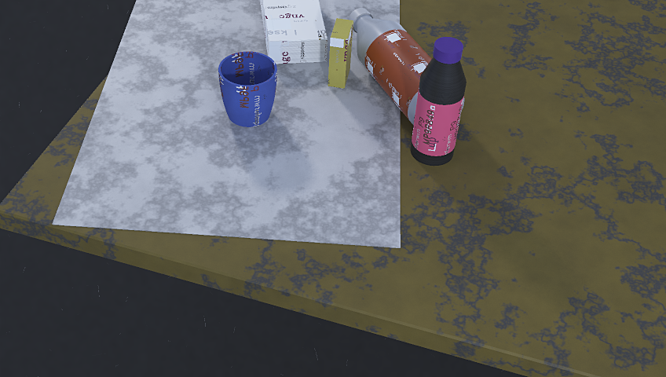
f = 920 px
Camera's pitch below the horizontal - 44°
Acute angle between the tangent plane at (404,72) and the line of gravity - 50°
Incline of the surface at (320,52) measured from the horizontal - 90°
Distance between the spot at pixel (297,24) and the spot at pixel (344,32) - 97 millimeters
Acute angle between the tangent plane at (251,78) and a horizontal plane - 82°
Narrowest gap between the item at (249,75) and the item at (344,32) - 77 millimeters
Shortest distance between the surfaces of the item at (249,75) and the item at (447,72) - 163 millimeters
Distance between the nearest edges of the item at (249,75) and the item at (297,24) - 68 millimeters
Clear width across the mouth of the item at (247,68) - 61 millimeters
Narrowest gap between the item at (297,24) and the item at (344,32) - 13 millimeters
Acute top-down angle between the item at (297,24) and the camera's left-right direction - 82°
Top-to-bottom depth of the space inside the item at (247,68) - 64 millimeters
